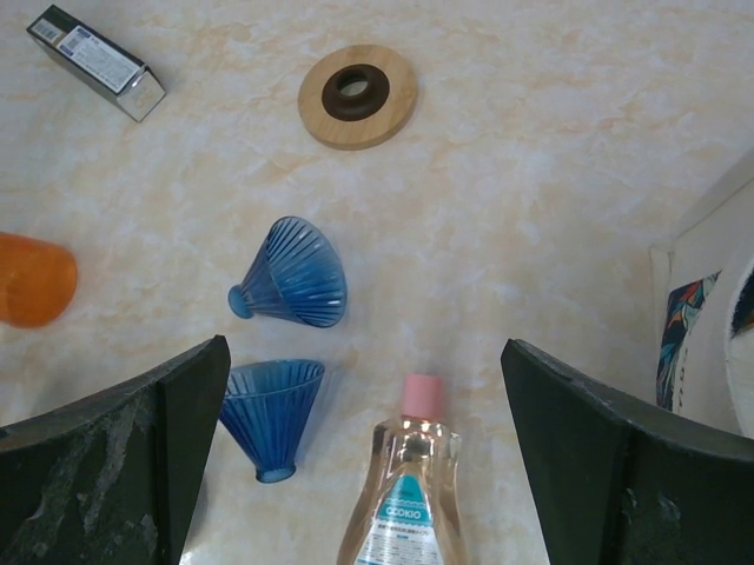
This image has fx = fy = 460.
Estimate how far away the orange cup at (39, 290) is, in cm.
45.5
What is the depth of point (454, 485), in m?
0.314
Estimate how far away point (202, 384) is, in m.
0.125
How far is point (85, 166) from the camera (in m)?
0.510
